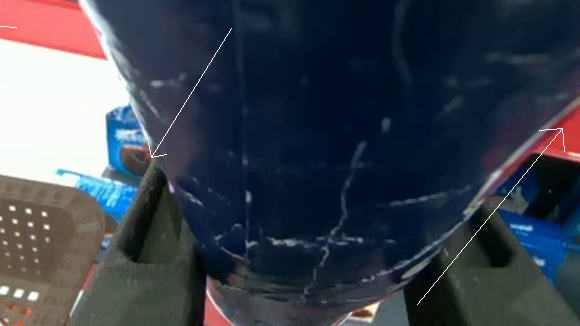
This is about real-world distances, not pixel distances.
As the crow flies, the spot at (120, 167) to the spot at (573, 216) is 64.0 cm.
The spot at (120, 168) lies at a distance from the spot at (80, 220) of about 46.8 cm.
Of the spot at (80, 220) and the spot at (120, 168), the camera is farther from the spot at (120, 168).
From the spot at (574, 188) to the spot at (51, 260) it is 67.8 cm.
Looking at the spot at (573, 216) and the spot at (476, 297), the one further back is the spot at (573, 216).
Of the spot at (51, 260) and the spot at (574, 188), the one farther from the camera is the spot at (574, 188).
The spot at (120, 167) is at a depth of 75.1 cm.
